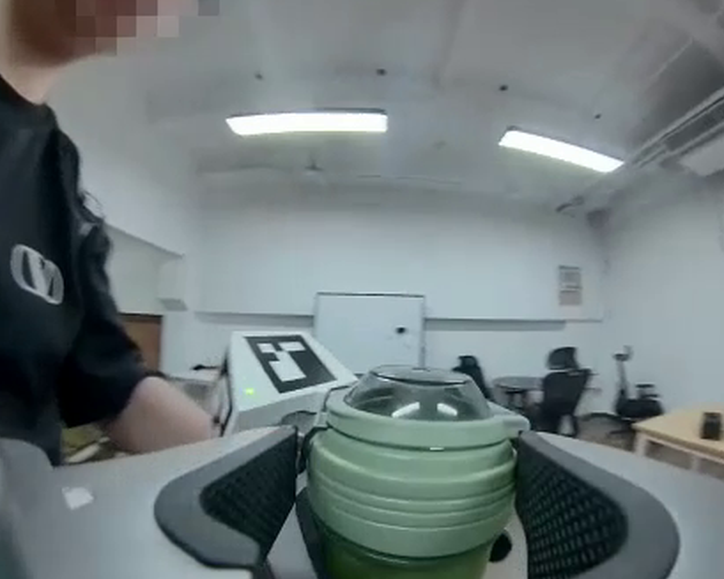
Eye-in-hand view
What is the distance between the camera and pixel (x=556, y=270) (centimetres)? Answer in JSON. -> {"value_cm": 310.0}
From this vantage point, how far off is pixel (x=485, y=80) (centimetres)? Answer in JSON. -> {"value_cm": 186.6}
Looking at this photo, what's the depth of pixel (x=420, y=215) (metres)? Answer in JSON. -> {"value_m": 3.316}
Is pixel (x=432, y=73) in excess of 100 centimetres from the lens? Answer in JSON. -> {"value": true}
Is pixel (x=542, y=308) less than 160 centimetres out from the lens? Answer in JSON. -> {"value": false}
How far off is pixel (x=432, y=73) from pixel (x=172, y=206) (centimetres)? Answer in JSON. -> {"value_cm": 317.4}
